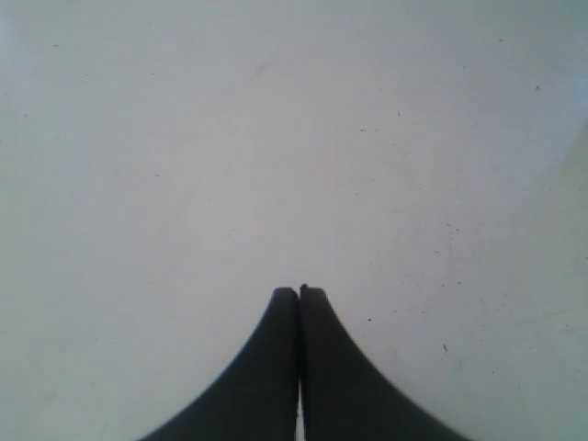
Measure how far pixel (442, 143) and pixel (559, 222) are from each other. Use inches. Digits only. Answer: 3.9
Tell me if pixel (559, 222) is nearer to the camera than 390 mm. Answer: Yes.
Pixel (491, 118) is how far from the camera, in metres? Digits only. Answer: 0.379
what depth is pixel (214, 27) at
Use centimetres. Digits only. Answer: 46.1
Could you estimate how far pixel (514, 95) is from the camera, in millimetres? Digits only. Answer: 402
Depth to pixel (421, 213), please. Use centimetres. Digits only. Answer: 30.3
